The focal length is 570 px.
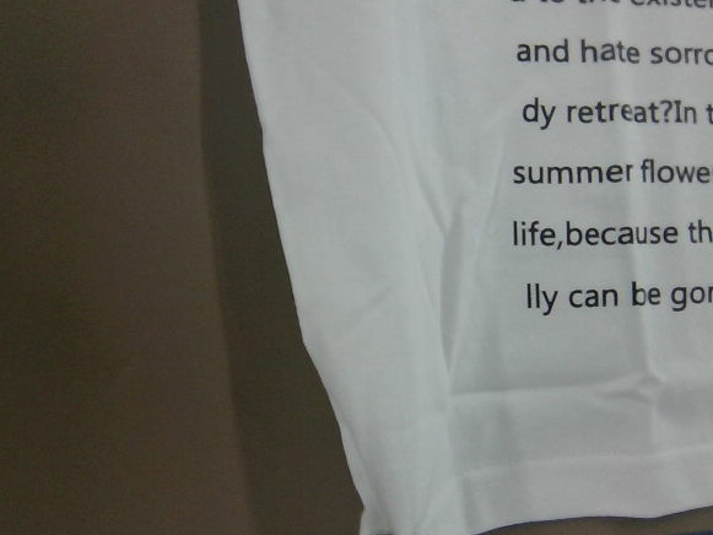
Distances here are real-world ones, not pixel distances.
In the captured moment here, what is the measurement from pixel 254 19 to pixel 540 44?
0.106m

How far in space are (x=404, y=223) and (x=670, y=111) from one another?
11.8 cm

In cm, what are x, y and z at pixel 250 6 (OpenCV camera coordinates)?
(-3.6, -9.0, 19.7)

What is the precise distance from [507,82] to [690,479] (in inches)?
6.55

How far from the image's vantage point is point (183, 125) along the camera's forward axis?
0.200 m

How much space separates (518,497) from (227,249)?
0.139 meters

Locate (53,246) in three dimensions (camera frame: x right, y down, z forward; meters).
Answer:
(-0.103, -0.007, 0.194)

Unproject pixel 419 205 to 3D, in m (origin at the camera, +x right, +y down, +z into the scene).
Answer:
(0.022, -0.022, 0.204)

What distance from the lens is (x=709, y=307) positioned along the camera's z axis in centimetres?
21.8

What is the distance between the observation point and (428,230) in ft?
0.671

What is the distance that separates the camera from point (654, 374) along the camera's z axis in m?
0.215

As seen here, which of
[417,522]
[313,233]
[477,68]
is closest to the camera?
[417,522]

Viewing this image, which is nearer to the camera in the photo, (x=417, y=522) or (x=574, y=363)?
(x=417, y=522)

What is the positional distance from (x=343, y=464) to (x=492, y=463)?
55 mm

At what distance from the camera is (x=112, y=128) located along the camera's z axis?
19.8 centimetres

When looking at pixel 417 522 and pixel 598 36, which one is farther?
pixel 598 36

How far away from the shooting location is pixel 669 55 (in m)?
0.219

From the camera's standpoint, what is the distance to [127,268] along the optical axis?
0.645 ft

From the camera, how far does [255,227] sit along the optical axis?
201 millimetres

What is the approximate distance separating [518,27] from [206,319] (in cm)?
15.7

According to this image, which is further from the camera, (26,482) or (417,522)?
(26,482)

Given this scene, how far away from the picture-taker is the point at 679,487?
21.6 cm

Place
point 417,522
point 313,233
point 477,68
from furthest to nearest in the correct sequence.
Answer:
point 477,68, point 313,233, point 417,522
